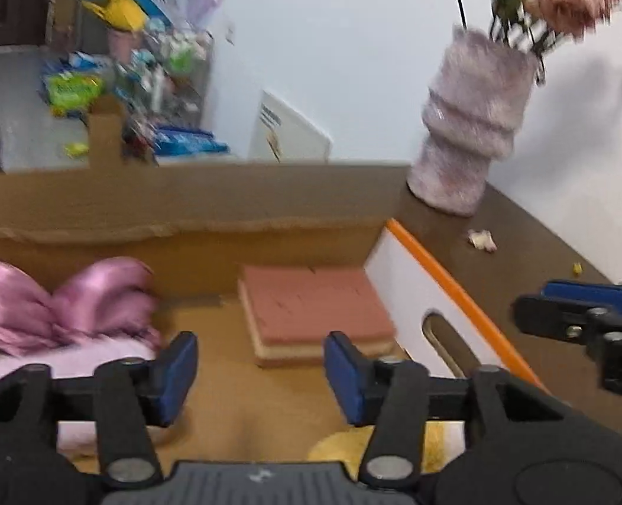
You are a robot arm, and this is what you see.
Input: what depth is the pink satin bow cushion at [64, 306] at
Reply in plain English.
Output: 21.9 centimeters or so.
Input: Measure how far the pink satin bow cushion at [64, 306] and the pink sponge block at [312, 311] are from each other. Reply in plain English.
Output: Looks like 15.9 centimeters.
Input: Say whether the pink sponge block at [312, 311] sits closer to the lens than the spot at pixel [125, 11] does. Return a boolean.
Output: True
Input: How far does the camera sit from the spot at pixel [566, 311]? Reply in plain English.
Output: Approximately 16.1 centimeters.
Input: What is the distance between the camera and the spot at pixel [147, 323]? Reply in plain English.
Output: About 24.8 centimeters.
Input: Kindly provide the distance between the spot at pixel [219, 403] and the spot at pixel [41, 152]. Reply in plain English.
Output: Close to 211.6 centimeters.
